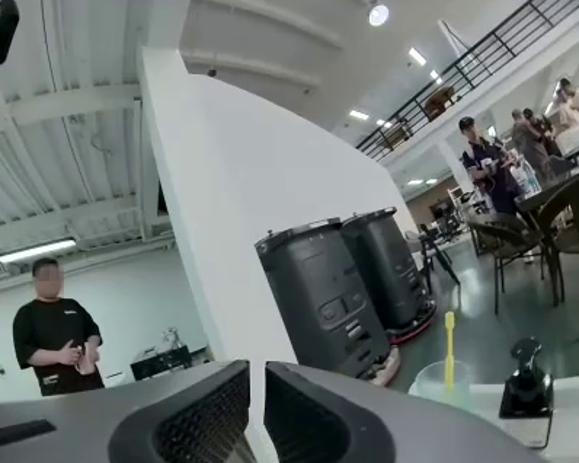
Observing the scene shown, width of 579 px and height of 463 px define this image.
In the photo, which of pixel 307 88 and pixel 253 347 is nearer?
pixel 253 347

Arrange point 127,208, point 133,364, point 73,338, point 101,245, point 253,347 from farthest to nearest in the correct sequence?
point 101,245 → point 127,208 → point 133,364 → point 73,338 → point 253,347

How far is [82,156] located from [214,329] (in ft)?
7.503

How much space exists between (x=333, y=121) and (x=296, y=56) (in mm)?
2330

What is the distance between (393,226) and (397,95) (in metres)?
6.844

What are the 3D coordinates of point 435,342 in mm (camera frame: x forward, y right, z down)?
(1267, 1010, 712)

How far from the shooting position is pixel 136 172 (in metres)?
2.068

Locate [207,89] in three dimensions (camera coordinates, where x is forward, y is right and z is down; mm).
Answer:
(2362, -942, -1770)

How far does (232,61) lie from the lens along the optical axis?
4504 millimetres

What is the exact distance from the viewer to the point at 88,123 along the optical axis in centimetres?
134.1

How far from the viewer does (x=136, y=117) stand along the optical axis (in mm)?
1397

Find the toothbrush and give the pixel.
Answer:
[448, 334]

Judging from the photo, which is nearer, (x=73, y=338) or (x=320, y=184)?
(x=73, y=338)

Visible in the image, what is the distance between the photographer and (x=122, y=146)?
5.873 ft

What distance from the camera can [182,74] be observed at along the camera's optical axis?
1.009 metres

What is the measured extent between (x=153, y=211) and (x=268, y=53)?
492.4 centimetres

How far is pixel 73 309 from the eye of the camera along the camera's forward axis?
3.177ft

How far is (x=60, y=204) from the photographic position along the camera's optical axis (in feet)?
6.023
